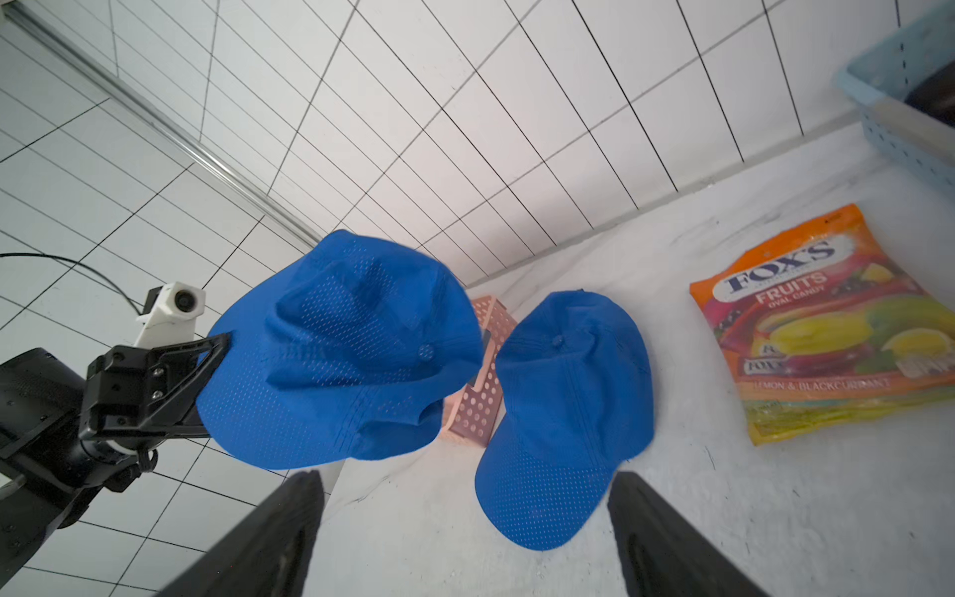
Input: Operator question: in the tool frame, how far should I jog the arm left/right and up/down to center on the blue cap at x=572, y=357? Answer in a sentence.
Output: In the end effector's frame, pointing the fingers straight at the blue cap at x=572, y=357 calls for a shift of 107 mm to the right and 112 mm down.
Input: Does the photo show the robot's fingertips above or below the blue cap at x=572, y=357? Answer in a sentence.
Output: The robot's fingertips appear below the blue cap at x=572, y=357 in the photo.
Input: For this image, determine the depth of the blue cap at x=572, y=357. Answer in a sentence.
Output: The blue cap at x=572, y=357 is at a depth of 337 mm.
